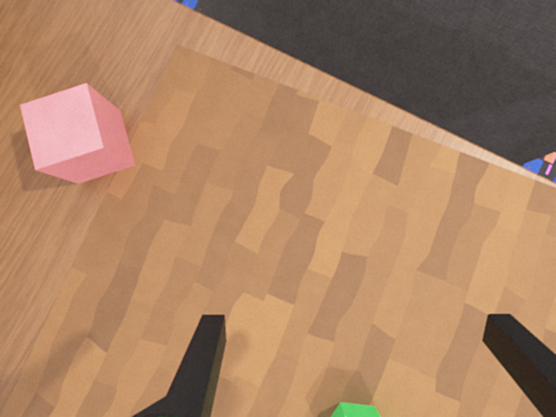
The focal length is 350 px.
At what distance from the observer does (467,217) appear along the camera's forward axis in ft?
0.790

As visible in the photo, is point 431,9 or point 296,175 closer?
point 296,175

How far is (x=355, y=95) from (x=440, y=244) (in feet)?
0.391

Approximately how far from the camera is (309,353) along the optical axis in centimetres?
23.5

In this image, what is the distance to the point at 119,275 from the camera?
0.246 m

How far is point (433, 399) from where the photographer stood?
22.8 cm

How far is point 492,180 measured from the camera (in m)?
0.243

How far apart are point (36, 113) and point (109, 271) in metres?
0.111

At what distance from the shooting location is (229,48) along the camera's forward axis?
0.264 metres

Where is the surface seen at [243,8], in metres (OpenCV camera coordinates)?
(-0.077, -0.447, 0.792)

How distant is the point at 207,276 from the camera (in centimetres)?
24.3

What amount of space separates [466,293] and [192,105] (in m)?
0.230

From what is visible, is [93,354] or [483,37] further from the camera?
[483,37]

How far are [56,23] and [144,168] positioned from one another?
13.8 centimetres

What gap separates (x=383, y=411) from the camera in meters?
0.228

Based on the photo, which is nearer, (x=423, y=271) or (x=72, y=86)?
(x=423, y=271)

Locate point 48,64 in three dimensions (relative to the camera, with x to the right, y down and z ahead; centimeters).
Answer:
(-17.4, -10.9, 26.9)
